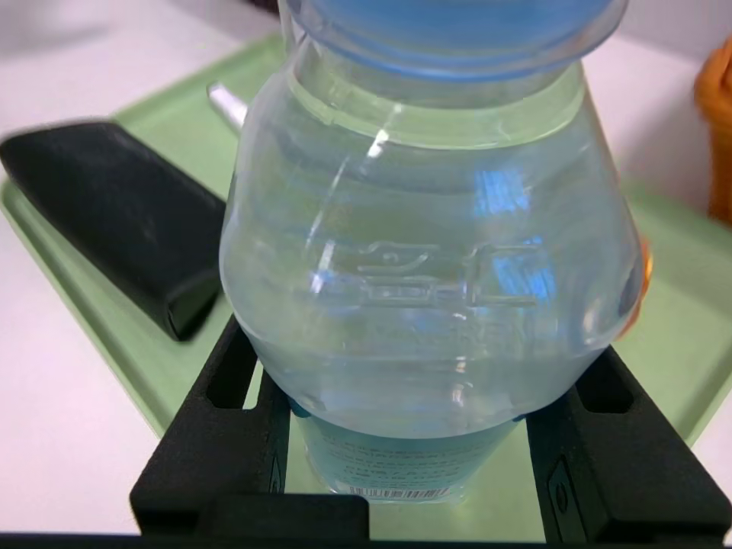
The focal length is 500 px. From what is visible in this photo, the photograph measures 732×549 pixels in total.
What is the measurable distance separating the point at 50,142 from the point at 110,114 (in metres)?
0.10

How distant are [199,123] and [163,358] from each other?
19.2 centimetres

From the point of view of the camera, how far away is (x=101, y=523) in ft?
0.65

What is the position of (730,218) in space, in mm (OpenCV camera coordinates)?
(184, -28, 252)

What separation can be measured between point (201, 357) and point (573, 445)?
0.639ft

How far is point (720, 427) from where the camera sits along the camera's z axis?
211 mm

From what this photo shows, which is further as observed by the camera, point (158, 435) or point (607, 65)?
point (607, 65)

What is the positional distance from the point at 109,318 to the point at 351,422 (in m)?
0.21

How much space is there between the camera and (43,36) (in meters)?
0.46

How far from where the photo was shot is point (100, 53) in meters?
0.43

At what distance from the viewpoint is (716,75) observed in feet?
0.72

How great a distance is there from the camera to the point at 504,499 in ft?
0.64

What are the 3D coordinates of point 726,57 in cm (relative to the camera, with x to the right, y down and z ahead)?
(16.5, -10.0, 22.9)

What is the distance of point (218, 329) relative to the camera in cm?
24.9

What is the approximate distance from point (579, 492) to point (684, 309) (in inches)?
8.09

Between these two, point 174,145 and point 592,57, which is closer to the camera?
point 174,145

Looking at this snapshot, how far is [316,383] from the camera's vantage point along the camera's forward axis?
0.301 feet

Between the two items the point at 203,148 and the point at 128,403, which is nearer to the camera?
the point at 128,403

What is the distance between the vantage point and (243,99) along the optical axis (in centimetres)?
37.1

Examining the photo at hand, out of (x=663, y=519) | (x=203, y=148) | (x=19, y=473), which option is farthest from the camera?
(x=203, y=148)

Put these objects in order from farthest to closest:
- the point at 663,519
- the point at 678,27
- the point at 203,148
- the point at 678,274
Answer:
the point at 678,27
the point at 203,148
the point at 678,274
the point at 663,519

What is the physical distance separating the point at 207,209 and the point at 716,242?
10.40 inches

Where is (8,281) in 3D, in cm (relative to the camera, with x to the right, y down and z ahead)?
(-20.5, 0.4, 27.7)
